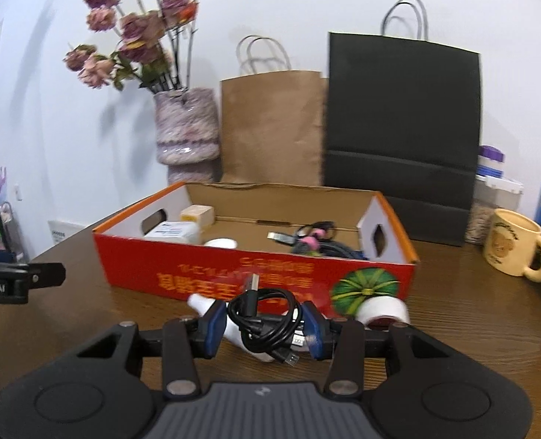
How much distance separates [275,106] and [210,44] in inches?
9.40

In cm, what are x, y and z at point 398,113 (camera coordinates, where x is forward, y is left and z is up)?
(36.5, -19.3, 16.5)

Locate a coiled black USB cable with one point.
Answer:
(263, 317)

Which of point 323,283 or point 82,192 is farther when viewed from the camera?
point 82,192

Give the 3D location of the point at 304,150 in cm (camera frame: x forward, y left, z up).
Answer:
(47.1, -6.0, 12.2)

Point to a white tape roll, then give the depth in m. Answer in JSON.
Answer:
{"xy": [384, 309], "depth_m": 0.192}

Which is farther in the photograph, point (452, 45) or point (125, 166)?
point (125, 166)

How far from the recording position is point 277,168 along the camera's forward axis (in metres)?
0.49

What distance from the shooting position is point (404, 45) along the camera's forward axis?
1.067 feet

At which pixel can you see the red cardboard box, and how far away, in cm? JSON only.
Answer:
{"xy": [226, 274], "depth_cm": 23.9}

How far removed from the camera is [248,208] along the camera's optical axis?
1.512ft

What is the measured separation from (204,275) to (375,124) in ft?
1.07

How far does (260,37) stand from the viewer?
44.8 centimetres

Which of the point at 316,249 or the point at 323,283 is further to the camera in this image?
the point at 316,249

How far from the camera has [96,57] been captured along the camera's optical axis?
382 mm

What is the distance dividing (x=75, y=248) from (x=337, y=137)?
46.9 cm

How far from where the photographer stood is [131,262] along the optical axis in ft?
0.86

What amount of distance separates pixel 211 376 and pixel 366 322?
4.97 inches

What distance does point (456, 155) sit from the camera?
34.7 cm

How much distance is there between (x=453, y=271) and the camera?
31.6 cm

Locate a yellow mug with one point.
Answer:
(515,246)
